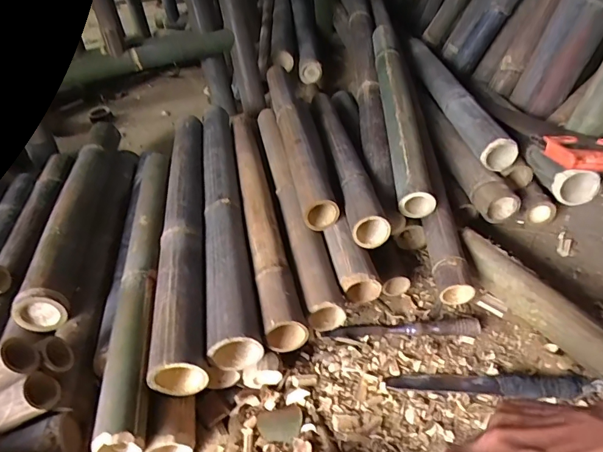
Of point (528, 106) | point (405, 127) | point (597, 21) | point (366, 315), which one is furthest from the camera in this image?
point (528, 106)

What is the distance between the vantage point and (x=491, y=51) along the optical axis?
117.2 cm

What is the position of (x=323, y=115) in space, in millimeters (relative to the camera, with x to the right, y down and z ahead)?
(54, -276, 1047)

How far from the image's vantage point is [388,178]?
76.6cm

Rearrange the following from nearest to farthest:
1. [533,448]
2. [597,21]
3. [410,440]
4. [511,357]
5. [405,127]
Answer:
[533,448]
[410,440]
[511,357]
[405,127]
[597,21]

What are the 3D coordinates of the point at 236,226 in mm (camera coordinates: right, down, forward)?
(-112, 0, 720)

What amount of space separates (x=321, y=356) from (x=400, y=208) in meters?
0.28

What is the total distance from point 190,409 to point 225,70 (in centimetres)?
106.0

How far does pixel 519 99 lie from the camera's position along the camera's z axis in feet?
3.44

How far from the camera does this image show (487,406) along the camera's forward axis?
1.828 ft

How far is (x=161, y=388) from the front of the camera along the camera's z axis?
20.95 inches

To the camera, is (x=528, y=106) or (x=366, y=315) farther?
(x=528, y=106)

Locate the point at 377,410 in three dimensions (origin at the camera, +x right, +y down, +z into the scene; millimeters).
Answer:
(104, 254, 577)

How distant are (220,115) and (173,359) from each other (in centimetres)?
72.2

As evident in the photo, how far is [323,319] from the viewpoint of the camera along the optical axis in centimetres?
62.0

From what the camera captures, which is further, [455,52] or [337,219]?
[455,52]

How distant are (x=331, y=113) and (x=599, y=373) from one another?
2.472 feet

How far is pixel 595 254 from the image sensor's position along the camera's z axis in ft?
2.43

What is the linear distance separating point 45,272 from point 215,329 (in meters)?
0.32

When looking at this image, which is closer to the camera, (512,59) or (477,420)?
(477,420)

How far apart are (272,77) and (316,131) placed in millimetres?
252

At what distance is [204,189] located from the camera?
32.56 inches

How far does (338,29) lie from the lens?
1607 millimetres
